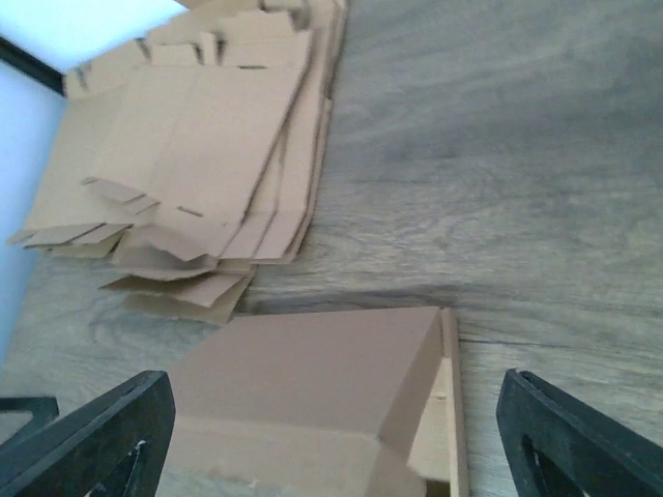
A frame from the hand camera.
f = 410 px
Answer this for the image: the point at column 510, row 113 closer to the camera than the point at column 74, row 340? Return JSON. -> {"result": true}
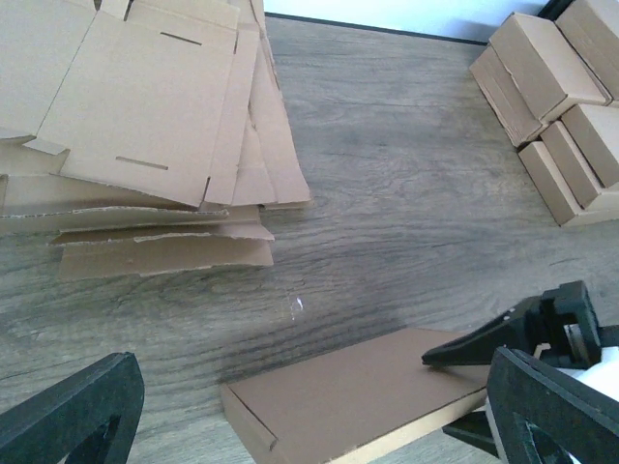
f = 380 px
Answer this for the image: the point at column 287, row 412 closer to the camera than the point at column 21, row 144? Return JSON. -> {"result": true}
